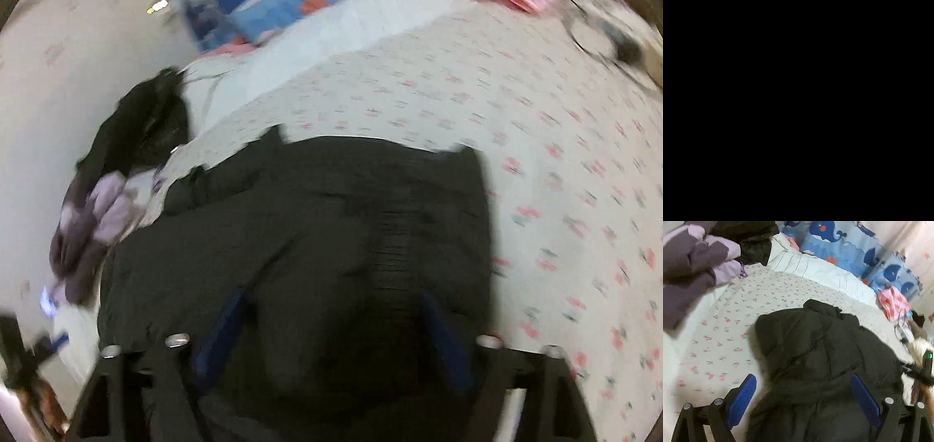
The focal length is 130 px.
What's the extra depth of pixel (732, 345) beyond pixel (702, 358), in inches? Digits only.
2.4
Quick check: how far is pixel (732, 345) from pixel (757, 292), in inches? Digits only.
9.5
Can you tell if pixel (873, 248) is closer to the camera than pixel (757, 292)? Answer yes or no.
no
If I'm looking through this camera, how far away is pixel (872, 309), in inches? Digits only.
30.2
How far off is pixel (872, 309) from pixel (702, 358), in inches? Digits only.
36.7
